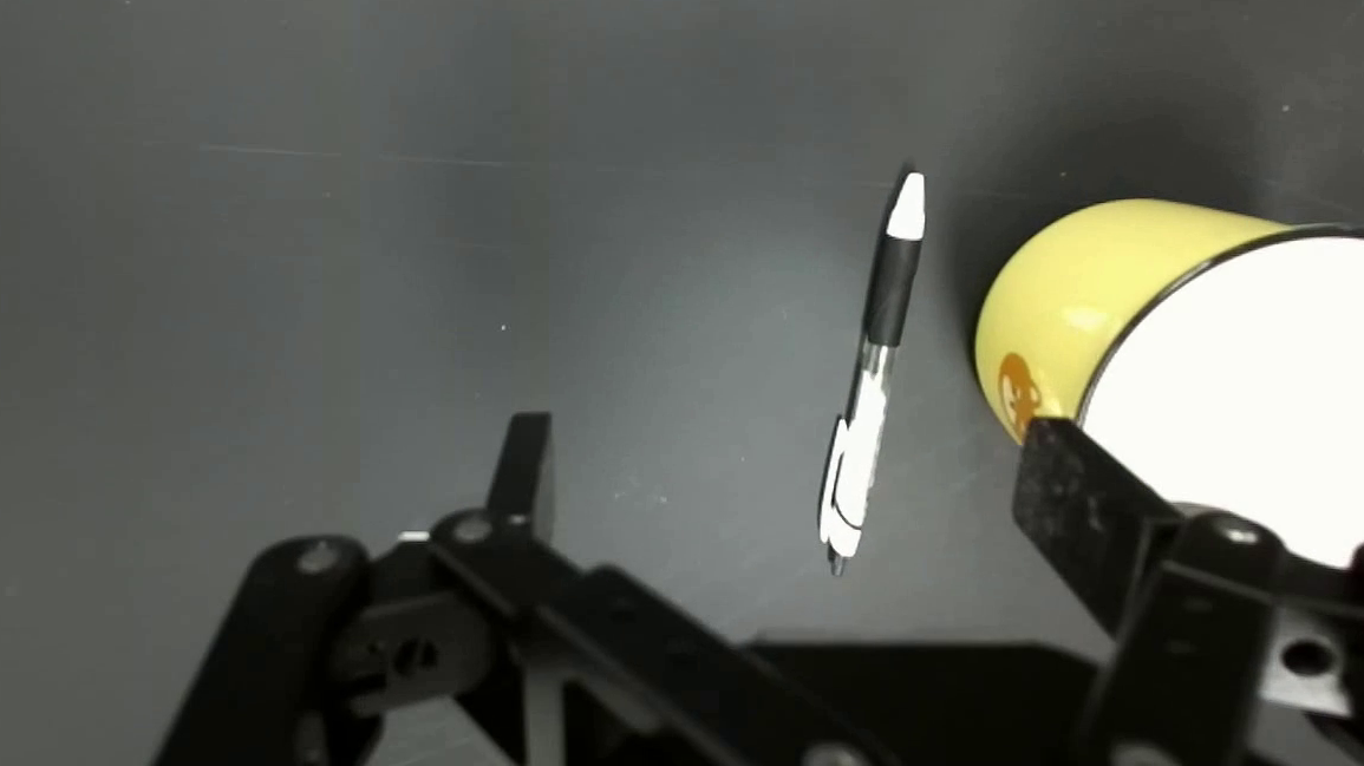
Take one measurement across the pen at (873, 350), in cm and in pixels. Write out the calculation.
True span ~ 13.8 cm
Endpoints: (831, 568), (909, 173)
Apparent span = sqrt((909 - 831)**2 + (568 - 173)**2) = 403 px
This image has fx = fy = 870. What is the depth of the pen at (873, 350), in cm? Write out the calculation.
Depth = focal length * true span / apparent span = 870 * 13.8 / 403 = 29.8 cm
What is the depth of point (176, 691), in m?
0.34
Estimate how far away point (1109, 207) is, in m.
0.26
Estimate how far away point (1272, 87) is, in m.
0.26
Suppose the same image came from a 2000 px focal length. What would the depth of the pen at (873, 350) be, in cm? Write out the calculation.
Depth = focal length * true span / apparent span = 2000 * 13.8 / 403 = 68.5 cm
